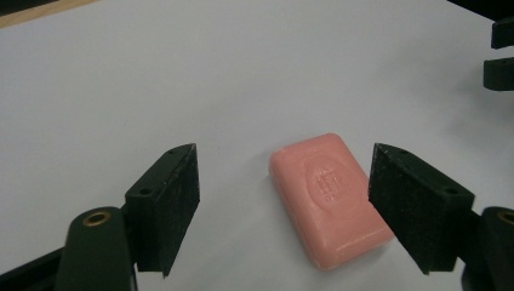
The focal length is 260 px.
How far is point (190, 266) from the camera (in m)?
0.154
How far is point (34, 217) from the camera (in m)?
0.167
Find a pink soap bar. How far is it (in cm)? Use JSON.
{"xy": [317, 172], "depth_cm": 16.1}
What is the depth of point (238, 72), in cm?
25.0
